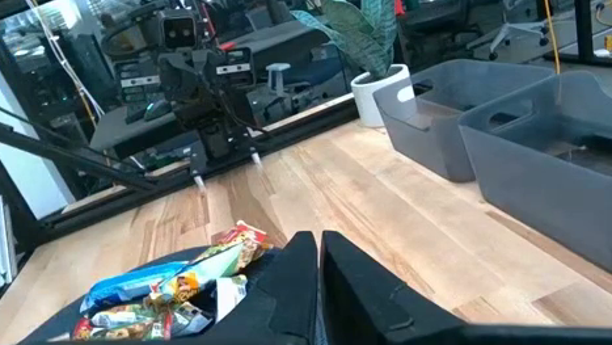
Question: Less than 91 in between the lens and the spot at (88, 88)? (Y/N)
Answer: N.

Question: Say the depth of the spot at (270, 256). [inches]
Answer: 17.6 in.

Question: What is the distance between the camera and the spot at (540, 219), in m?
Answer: 0.351 m from the camera.

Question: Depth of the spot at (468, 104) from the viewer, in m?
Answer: It's 0.622 m away.

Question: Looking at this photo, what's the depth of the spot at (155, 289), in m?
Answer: Somewhere near 0.390 m.

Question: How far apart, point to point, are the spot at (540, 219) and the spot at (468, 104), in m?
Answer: About 0.306 m.

